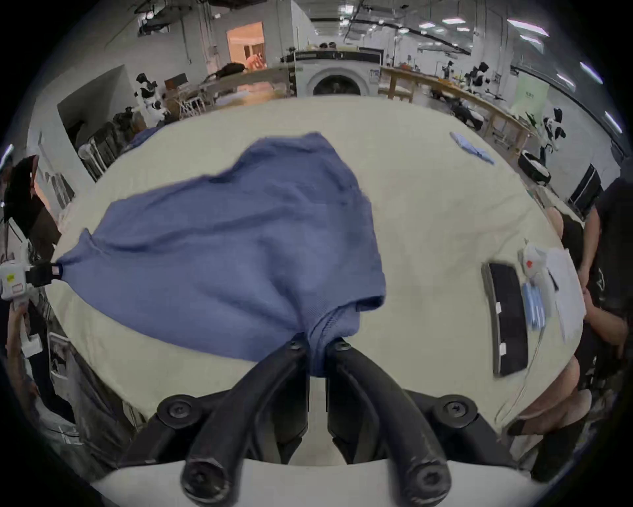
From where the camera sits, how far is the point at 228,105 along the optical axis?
4.203ft

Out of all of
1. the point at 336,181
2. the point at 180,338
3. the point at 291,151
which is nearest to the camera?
the point at 180,338

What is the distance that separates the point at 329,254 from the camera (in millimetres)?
178

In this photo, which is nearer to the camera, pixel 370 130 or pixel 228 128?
pixel 370 130

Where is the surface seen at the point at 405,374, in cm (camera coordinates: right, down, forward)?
(8.2, 11.2, 13.9)

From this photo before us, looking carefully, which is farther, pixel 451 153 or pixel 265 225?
pixel 451 153

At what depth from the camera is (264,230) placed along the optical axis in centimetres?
18.6

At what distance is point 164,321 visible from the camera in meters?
0.161

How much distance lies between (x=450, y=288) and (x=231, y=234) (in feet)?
0.840

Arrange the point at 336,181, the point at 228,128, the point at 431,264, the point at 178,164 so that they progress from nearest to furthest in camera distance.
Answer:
the point at 431,264 → the point at 336,181 → the point at 178,164 → the point at 228,128

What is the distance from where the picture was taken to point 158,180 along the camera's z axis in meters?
0.332

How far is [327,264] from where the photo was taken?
182mm

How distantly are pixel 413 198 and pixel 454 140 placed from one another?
457mm

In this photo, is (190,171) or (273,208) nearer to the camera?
(273,208)

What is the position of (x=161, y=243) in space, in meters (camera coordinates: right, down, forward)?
(-0.198, -0.013, 0.186)

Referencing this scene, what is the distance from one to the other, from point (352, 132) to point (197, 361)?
52.0cm

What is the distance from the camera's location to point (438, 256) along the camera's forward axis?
20.4cm

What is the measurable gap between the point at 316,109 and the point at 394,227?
1.859 ft

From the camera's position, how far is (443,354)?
144 mm

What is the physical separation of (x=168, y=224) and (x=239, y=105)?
2.898ft

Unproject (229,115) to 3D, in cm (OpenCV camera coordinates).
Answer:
(-36.6, -58.4, 59.4)

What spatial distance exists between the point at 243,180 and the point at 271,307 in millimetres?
218

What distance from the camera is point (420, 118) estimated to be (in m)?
0.531
